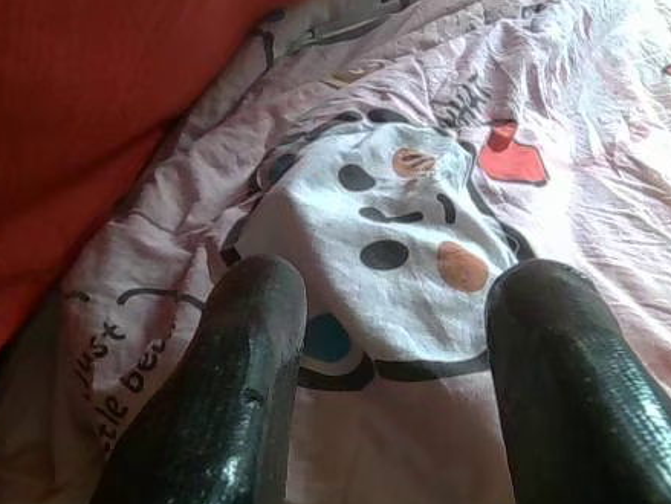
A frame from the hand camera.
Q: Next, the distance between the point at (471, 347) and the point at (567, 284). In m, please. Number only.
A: 0.211
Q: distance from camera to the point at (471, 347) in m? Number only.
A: 0.293
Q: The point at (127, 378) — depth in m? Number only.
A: 0.311
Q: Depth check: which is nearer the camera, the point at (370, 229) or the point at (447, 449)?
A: point at (447, 449)
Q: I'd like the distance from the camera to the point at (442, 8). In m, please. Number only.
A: 0.588
